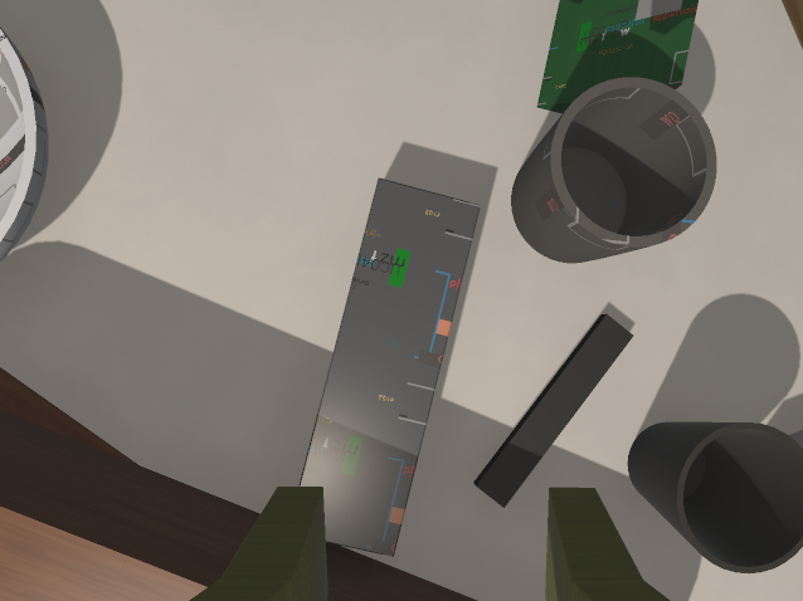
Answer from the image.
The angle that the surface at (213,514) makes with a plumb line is 0°.
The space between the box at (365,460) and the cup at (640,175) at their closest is 0.02 meters.
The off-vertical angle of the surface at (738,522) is 6°.
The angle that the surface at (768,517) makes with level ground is 84°.
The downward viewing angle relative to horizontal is 86°.
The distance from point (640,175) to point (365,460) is 0.21 meters.
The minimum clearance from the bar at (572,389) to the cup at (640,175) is 0.03 meters.
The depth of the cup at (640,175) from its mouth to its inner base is 0.10 meters.
